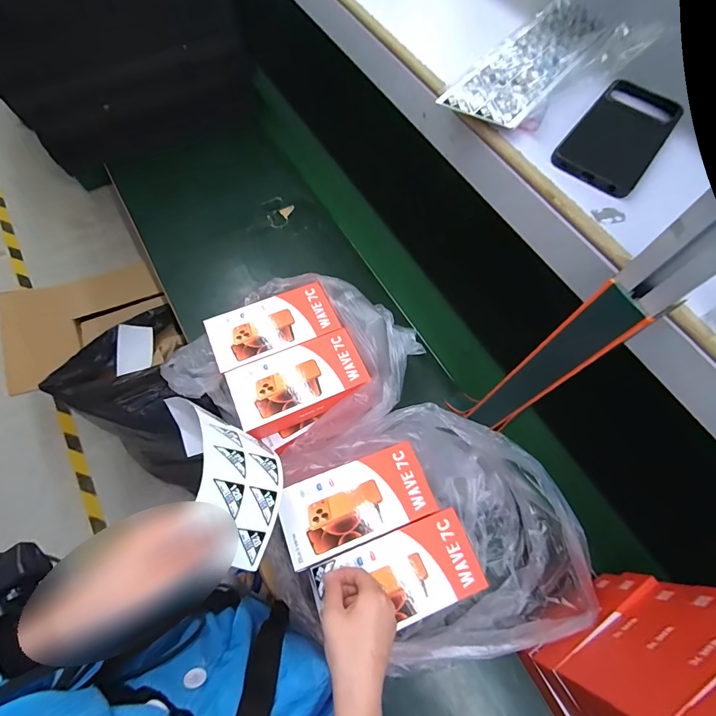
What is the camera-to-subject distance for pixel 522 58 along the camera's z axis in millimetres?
436

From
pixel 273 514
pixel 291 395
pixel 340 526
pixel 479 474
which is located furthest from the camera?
pixel 479 474

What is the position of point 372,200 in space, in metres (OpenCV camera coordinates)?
(0.037, -0.413, 1.016)

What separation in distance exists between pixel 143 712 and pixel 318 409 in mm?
337

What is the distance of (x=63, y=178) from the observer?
5.860ft

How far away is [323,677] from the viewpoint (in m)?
0.41

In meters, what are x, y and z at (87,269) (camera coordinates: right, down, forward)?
(-1.255, -0.409, 1.793)

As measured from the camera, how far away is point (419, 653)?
48.5cm

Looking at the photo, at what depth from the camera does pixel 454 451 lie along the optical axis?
0.57 metres

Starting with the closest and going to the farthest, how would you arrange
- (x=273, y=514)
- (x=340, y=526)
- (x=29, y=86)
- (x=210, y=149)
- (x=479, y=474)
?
(x=273, y=514)
(x=340, y=526)
(x=479, y=474)
(x=29, y=86)
(x=210, y=149)

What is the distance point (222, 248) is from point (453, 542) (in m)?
0.75

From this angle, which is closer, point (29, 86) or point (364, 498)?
point (364, 498)

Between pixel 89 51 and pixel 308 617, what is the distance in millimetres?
1093

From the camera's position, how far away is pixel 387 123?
2.972 ft

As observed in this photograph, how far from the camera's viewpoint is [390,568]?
1.447 feet

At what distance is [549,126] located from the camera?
387 mm

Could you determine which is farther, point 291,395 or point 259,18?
point 259,18

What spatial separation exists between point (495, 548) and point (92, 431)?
1.36 metres

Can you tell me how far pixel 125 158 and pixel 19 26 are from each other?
0.26m

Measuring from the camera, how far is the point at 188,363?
637mm

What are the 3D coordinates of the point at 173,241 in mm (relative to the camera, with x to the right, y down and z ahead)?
(-415, -262, 867)

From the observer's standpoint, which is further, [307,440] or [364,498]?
[307,440]

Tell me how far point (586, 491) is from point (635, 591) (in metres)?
0.20
